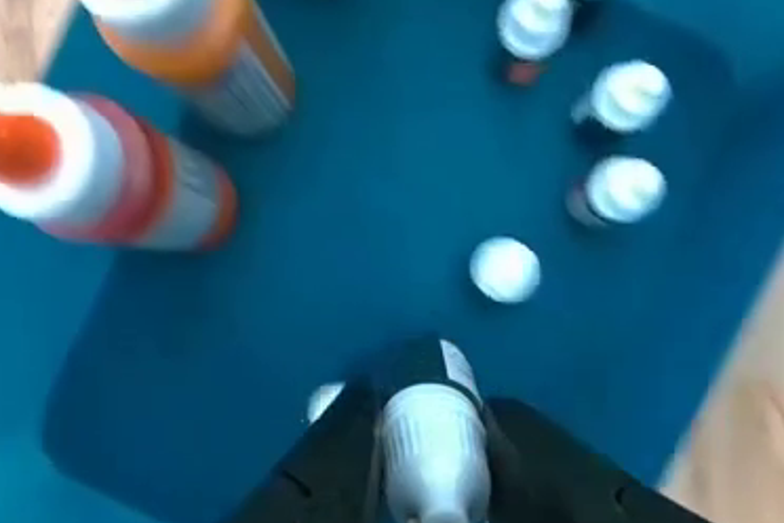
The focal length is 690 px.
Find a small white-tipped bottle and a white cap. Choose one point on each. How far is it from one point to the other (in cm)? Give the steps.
Small white-tipped bottle: pixel (616, 197), depth: about 19.5 cm
White cap: pixel (536, 9), depth: about 19.0 cm
Difference across the image: about 5.7 cm
Depth difference = 19.5 - 19.0 = 0.5 cm
Distance = sqrt(difference across the image^2 + depth difference^2) = sqrt(5.7^2 + 0.5^2) = 5.7 cm
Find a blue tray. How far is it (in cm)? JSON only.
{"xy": [121, 370], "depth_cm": 24.0}
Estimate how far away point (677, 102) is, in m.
0.23
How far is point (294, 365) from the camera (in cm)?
23.8
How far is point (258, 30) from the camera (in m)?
0.18
